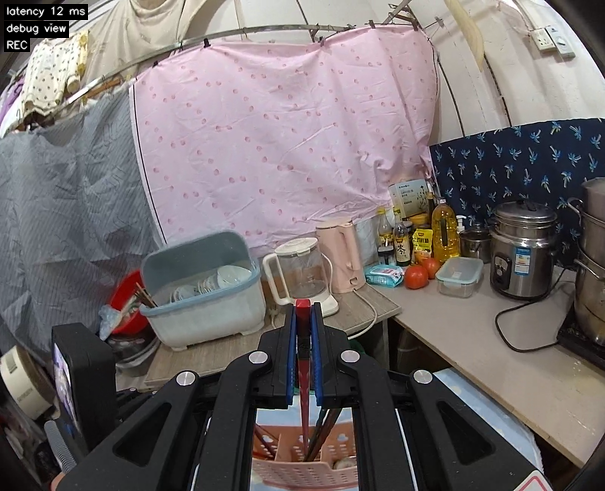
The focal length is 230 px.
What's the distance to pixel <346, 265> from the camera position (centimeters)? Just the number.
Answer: 77.6
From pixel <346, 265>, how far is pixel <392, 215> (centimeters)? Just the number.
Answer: 40.9
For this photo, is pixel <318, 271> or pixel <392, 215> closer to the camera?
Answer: pixel <318, 271>
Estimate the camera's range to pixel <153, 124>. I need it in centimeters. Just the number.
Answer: 66.1
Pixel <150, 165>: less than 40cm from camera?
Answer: No.
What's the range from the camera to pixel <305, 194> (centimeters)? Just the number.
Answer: 89.1
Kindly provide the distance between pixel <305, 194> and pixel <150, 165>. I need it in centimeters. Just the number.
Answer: 62.2
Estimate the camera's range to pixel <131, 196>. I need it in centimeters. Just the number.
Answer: 70.6
